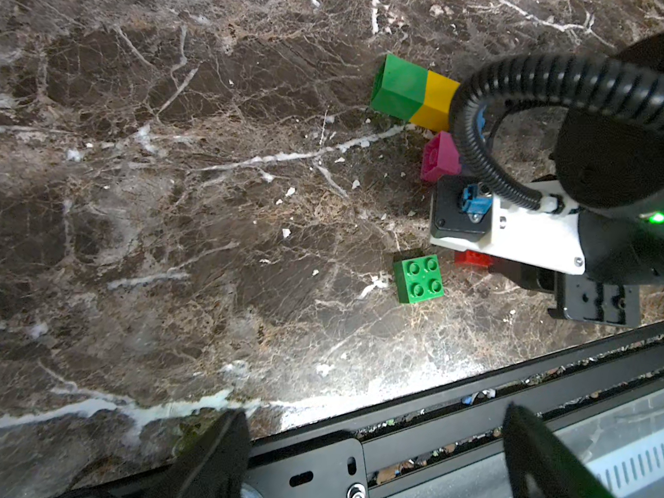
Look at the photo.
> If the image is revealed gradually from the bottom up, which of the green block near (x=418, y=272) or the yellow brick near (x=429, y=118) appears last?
The yellow brick
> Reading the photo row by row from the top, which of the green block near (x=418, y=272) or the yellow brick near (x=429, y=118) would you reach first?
The yellow brick
